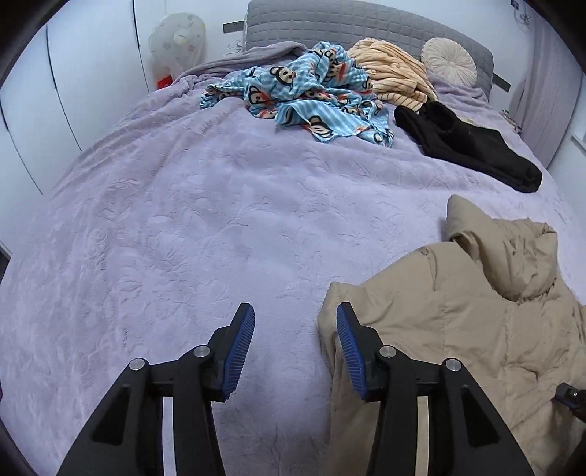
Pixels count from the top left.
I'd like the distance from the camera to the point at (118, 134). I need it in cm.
38.0 centimeters

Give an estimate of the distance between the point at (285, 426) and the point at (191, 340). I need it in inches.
4.2 inches

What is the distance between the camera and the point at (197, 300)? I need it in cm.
19.7 centimeters

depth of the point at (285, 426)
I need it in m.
0.137 meters

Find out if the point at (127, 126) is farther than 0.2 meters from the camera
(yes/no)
yes

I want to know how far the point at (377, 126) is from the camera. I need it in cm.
38.5 centimeters

